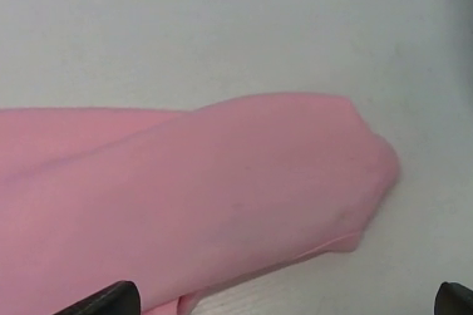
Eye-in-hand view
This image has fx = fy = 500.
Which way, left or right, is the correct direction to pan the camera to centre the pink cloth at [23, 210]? left
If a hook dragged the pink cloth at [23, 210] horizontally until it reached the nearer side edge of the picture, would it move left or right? left
